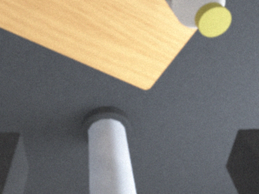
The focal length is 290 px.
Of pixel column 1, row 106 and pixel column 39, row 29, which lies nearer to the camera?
pixel column 39, row 29
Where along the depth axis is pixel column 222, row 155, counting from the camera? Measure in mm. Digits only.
636
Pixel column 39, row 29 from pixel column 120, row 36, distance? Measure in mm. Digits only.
119
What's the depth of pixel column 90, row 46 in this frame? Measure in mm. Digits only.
436
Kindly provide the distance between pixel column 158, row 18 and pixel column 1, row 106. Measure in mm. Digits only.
298
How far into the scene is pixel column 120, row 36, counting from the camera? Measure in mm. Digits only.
433
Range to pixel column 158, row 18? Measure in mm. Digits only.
424
